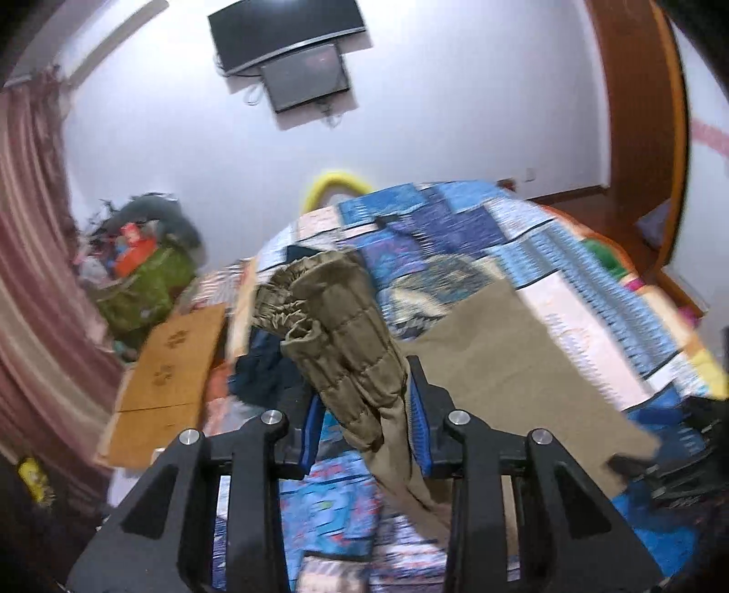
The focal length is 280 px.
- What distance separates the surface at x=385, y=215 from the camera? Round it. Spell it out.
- seventy-three centimetres
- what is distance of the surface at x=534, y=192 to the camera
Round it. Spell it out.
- one hundred sixty-four centimetres
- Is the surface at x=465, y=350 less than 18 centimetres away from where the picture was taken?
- no
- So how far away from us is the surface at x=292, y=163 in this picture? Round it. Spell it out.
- one hundred thirty-six centimetres
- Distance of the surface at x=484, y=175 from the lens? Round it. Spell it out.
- one hundred fifty-four centimetres
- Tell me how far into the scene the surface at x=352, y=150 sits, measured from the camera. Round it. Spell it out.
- one hundred thirty-seven centimetres
